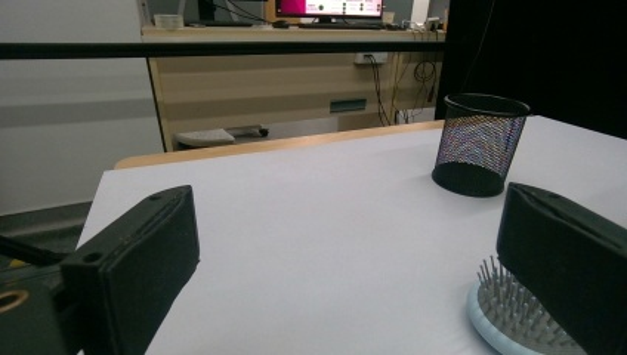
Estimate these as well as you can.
Pixel (496, 123) — depth (millimeters)? -> About 322 millimeters
What's the distance from my viewpoint to pixel (124, 268) (millimeters)? -> About 61 millimeters
Estimate depth: pixel (379, 249). (in millimeters) -> About 276 millimeters
I want to know how far pixel (121, 52) is from pixel (453, 98). (in millimeters) -> About 958 millimeters
Would pixel (266, 119) be farther from the viewpoint than pixel (453, 98)? Write 1 for yes and 0 for no. -> 1
